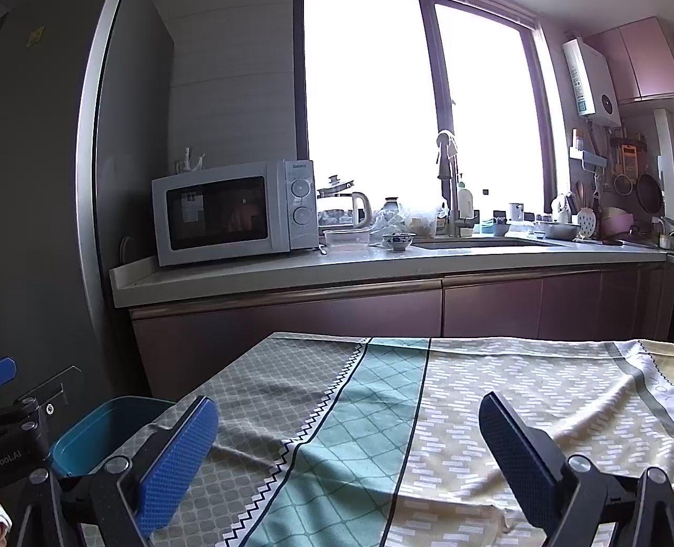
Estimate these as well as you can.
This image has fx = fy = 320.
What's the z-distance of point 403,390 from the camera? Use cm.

31.7

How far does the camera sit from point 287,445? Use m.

0.228

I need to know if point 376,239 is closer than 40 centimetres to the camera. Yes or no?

No.

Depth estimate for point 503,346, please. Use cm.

38.2

